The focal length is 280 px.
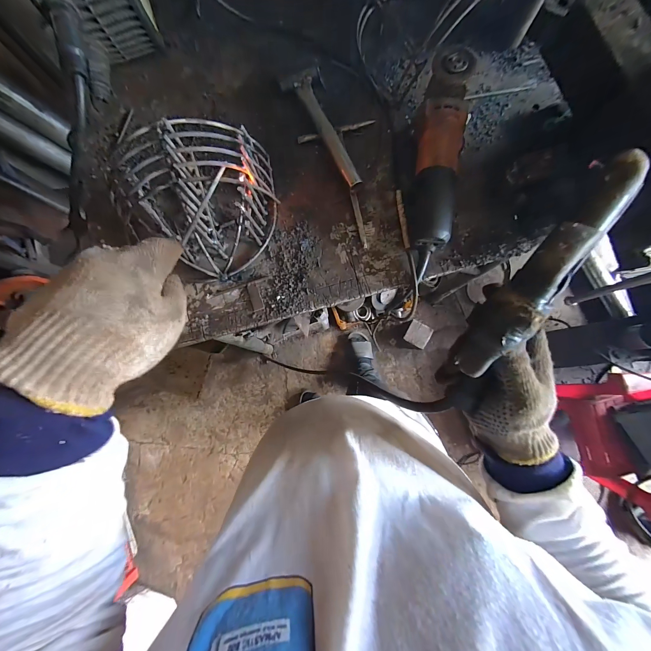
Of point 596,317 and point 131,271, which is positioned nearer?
point 131,271

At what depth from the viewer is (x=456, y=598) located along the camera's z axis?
0.17 m

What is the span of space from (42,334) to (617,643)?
346 mm

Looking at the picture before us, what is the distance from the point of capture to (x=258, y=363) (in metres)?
1.31

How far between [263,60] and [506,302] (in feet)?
1.91

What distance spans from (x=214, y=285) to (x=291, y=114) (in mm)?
317

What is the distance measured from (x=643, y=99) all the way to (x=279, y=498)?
577 millimetres

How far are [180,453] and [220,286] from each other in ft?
3.73

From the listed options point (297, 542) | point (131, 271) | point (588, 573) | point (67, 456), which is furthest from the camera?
point (588, 573)

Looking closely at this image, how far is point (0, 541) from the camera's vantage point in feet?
0.52

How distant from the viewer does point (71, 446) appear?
0.534ft

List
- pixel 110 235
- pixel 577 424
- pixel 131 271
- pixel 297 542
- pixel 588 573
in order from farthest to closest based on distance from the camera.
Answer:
pixel 577 424 > pixel 110 235 > pixel 588 573 > pixel 297 542 > pixel 131 271

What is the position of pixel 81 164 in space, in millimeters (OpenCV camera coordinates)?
(-393, -259, 458)

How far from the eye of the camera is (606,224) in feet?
0.65

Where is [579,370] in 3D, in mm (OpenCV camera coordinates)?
(1134, 199, 1269)

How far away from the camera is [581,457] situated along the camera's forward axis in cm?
108.9

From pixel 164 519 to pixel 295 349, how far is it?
912 mm

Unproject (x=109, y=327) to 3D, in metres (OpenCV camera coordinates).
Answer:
(-0.129, 0.001, 0.170)

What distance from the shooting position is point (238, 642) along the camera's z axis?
0.15 m

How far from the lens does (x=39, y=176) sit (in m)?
1.03

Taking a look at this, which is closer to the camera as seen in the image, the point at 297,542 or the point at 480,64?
the point at 297,542

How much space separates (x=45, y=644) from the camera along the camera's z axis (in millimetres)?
176

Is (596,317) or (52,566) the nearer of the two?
(52,566)
